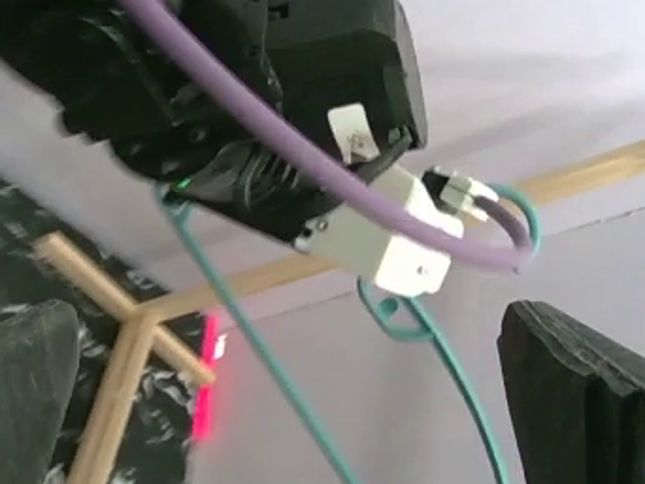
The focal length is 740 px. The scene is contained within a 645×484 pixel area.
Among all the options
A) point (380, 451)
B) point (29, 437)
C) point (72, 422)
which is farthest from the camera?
point (380, 451)

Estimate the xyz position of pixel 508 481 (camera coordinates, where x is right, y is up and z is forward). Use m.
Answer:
(0.169, -0.218, 0.675)

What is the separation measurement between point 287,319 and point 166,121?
685mm

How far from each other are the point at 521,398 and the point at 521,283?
2.180 ft

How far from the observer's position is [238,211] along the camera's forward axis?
0.380 meters

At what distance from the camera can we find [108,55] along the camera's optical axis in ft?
0.757

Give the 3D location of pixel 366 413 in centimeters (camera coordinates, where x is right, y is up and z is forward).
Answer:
(4.7, -18.3, 79.7)

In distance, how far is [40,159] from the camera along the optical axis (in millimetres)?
733

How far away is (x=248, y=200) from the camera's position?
13.58 inches

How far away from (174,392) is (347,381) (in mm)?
200

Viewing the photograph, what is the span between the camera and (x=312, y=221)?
374 mm

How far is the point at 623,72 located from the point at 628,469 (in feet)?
1.956

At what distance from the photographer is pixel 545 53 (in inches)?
23.96

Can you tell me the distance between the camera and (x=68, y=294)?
75.8 centimetres

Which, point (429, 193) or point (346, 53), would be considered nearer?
point (346, 53)

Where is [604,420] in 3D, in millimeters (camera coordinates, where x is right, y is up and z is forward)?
(37, -24, 98)

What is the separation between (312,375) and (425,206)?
0.547 meters

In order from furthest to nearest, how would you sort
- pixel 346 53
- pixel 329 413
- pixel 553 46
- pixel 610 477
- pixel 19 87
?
pixel 329 413
pixel 19 87
pixel 553 46
pixel 346 53
pixel 610 477

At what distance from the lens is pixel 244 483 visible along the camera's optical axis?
2.698ft

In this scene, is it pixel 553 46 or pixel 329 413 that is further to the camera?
pixel 329 413

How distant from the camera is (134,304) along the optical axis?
2.640 ft

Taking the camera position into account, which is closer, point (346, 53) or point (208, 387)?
point (346, 53)
